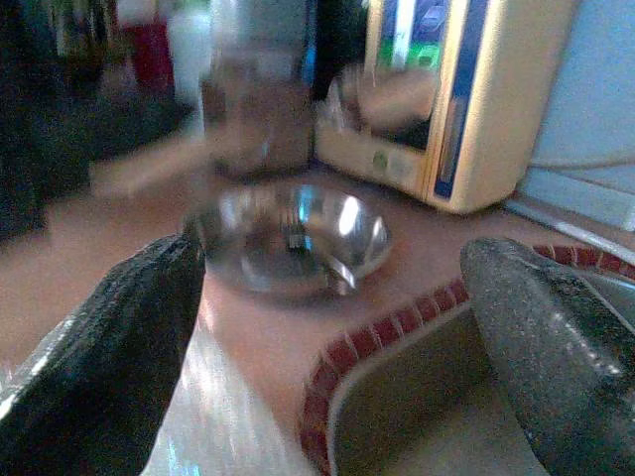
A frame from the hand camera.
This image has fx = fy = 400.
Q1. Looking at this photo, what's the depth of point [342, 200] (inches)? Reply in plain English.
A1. Point [342, 200] sits about 13.5 inches away.

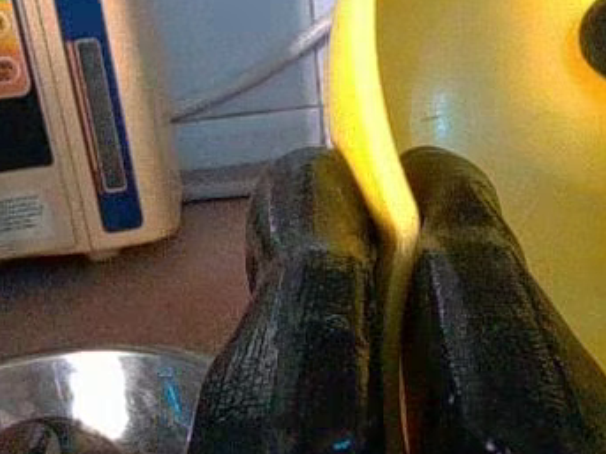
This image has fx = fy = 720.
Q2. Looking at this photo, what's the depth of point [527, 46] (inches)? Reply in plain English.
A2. Point [527, 46] sits about 5.6 inches away.

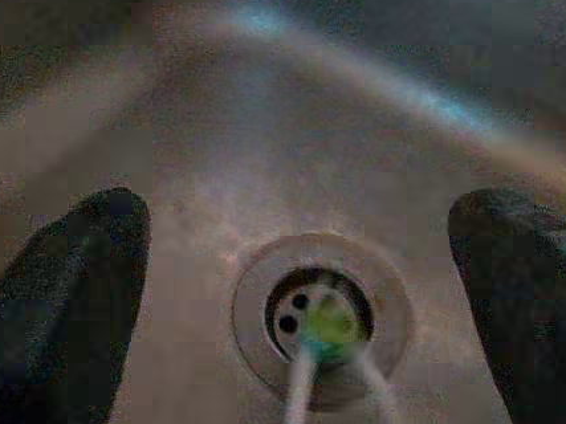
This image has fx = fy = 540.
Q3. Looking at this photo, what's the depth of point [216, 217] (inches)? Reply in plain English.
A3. Point [216, 217] sits about 10.9 inches away.

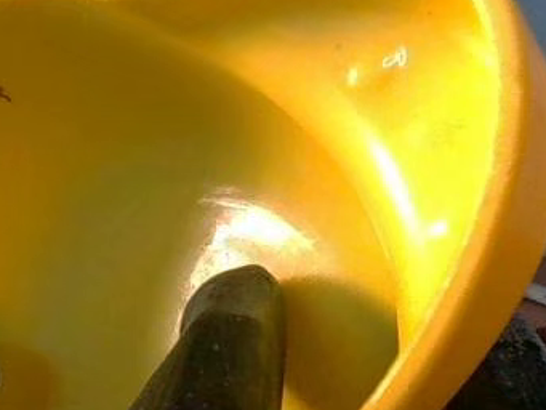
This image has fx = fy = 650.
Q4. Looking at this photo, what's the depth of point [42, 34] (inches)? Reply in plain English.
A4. Point [42, 34] sits about 3.9 inches away.

